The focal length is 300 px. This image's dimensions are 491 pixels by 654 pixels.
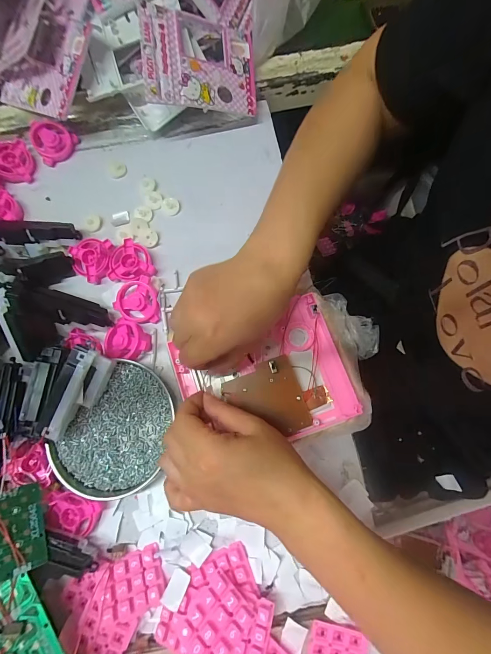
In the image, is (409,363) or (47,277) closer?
(47,277)

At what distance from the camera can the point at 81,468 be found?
1.050 feet

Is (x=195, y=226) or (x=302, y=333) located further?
(x=195, y=226)

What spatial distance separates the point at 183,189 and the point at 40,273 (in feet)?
0.68

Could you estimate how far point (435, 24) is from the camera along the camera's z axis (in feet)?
0.80

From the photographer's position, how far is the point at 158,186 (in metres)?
0.40

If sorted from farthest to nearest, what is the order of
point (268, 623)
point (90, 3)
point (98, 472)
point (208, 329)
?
point (90, 3), point (98, 472), point (268, 623), point (208, 329)

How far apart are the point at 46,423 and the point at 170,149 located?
0.37 m

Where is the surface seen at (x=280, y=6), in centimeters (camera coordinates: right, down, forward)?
(4.6, -42.0, 39.8)

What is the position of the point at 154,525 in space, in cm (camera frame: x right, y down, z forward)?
(-9.5, 20.5, 31.6)

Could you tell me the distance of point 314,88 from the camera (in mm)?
439

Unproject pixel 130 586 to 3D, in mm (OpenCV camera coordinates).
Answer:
(-110, 249, 292)

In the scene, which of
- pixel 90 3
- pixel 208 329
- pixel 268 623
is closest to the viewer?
pixel 208 329

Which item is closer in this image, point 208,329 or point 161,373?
point 208,329

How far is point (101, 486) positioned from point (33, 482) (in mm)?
70

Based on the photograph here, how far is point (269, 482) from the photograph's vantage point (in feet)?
0.70

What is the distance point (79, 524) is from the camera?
0.31 m

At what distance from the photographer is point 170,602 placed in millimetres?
289

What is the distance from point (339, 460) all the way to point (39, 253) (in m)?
0.42

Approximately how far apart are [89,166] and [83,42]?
0.423 feet

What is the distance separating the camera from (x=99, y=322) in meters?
0.34

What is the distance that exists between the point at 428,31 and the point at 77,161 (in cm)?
41.6

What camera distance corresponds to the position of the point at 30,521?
28.9 cm
